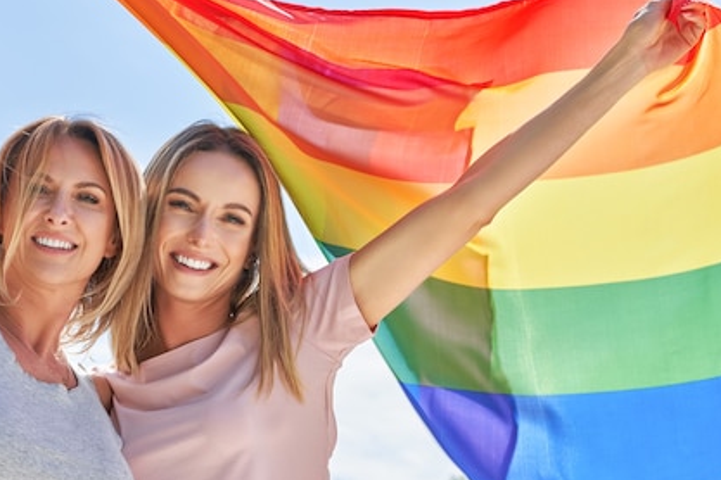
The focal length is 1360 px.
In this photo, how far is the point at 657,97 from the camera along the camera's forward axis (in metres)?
4.56

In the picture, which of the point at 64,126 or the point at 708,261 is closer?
the point at 64,126

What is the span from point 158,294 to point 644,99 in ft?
5.74

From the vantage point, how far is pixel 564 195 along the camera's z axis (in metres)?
4.65

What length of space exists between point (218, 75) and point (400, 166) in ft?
2.24

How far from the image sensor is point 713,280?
15.1 ft

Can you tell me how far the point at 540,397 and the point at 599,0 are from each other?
1343 millimetres

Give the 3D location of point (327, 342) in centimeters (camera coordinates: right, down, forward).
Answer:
(-10, 30, 395)

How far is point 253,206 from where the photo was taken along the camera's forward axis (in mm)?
4094

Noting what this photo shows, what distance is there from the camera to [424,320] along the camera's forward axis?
461cm

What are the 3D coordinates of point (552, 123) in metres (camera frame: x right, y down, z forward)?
(0.53, -0.32, 3.80)

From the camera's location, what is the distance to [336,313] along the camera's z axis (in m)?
3.94

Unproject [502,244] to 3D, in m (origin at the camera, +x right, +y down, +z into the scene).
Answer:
(0.48, 0.01, 4.63)

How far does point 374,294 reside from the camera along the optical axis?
3945 mm

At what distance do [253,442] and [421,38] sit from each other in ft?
5.34

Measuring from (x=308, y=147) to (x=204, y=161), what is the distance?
0.56 m

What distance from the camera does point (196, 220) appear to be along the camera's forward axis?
399 centimetres

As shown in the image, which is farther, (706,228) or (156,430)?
(706,228)

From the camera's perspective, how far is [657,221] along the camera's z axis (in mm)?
4657

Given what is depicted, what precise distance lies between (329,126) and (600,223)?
98 centimetres
